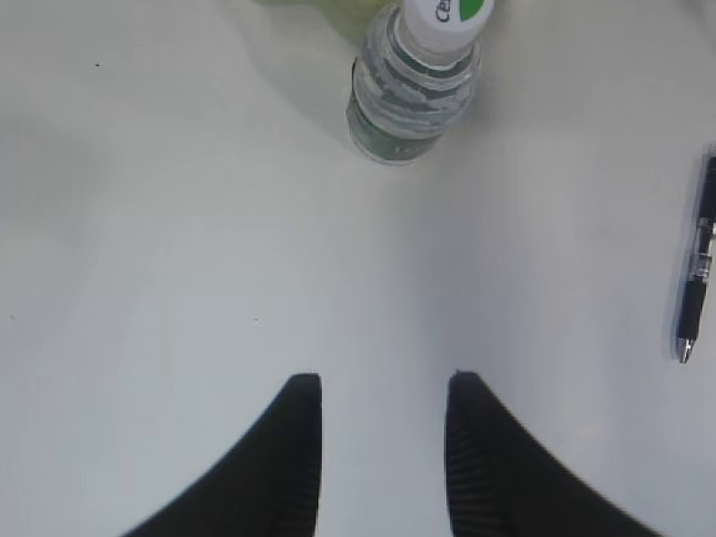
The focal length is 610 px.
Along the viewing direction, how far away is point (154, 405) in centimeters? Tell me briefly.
The range from the camera to point (154, 405) is 38.3 centimetres.

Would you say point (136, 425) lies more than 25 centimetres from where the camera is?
Yep

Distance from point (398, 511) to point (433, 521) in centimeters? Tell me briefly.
The direct distance between point (433, 521) and point (398, 511) works out to 2.3 centimetres.

